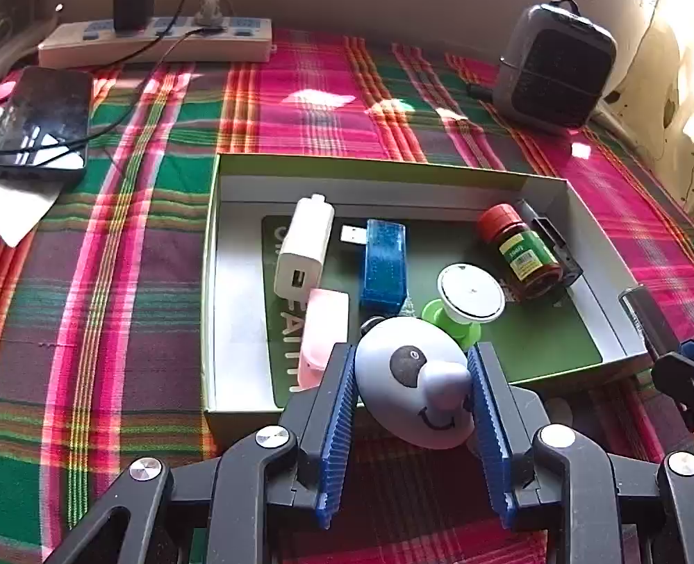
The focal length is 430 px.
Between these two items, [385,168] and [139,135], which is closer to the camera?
[385,168]

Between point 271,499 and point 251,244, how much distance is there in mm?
175

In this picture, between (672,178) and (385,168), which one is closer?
(385,168)

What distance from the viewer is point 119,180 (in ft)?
0.805

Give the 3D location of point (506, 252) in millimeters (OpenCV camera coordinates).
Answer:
(91, -16, 235)

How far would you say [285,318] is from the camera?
0.206 metres

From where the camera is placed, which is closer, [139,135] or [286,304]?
[286,304]

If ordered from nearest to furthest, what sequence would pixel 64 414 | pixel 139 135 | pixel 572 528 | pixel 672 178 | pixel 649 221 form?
pixel 572 528 < pixel 64 414 < pixel 139 135 < pixel 649 221 < pixel 672 178

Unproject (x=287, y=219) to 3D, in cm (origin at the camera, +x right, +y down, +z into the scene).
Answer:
(-3.6, -3.6, 24.9)

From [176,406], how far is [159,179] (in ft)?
0.488

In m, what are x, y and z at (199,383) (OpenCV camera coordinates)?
(-0.066, 0.045, 0.179)

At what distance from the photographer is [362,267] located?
22.8 centimetres

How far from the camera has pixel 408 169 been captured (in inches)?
9.95

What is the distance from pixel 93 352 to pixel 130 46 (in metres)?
0.318

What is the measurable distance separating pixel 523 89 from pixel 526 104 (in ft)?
0.058

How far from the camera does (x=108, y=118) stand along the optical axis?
0.934 feet

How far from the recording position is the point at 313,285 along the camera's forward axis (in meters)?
0.203

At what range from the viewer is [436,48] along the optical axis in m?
0.520

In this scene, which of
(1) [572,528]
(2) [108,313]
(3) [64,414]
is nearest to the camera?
(1) [572,528]

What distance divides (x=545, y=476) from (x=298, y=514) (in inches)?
1.85

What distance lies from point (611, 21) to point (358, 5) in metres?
0.412

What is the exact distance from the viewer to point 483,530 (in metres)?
0.155

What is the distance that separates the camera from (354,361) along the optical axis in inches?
4.65
